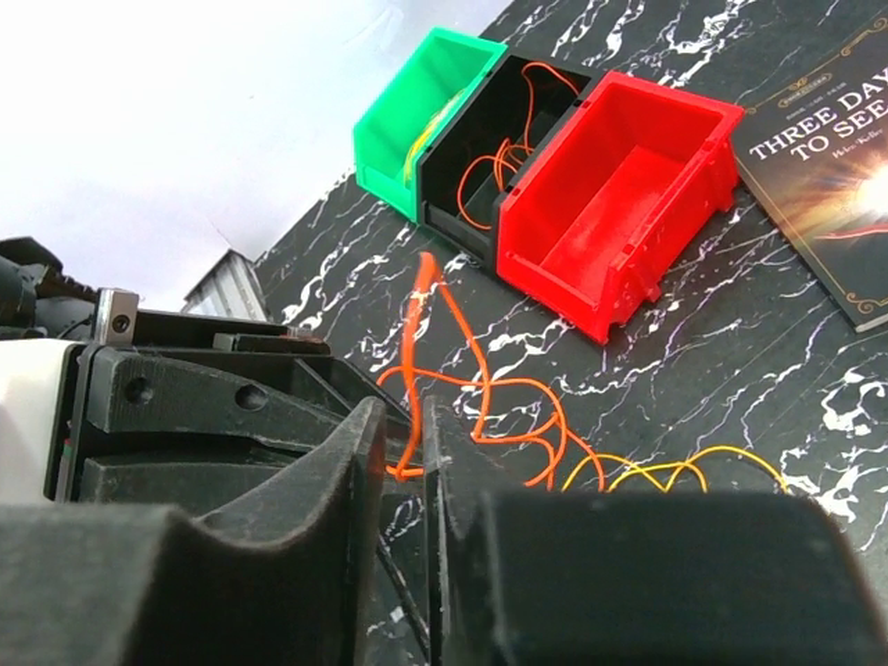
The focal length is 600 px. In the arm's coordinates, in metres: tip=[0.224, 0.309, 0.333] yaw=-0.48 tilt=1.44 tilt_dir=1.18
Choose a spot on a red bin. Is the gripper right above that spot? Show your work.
Red bin: at (620, 182)
Going straight down, the gripper lands at: (686, 581)
Offset right in the image ~ 0.021 m (measured parallel to the ground, though from here the point appears left of the landing spot)
Offset up in the image ~ 0.320 m
Image right, in the arm's axes = (cos(yaw), sin(yaw)) = (cos(-0.48), sin(-0.48)) = (0.887, -0.462)
Image up, in the arm's axes = (-sin(yaw), cos(yaw)) = (0.462, 0.887)
Move = offset right * image right + offset up * image up = 0.021 * (0.887, -0.462) + 0.320 * (0.462, 0.887) = (0.166, 0.274) m
Target = tip + move = (0.224, 0.309) + (0.166, 0.274) = (0.390, 0.583) m
Length of the move = sqrt(0.166**2 + 0.274**2) = 0.320 m
Lined up (within 0.02 m)? 0.320 >= 0.02, so no
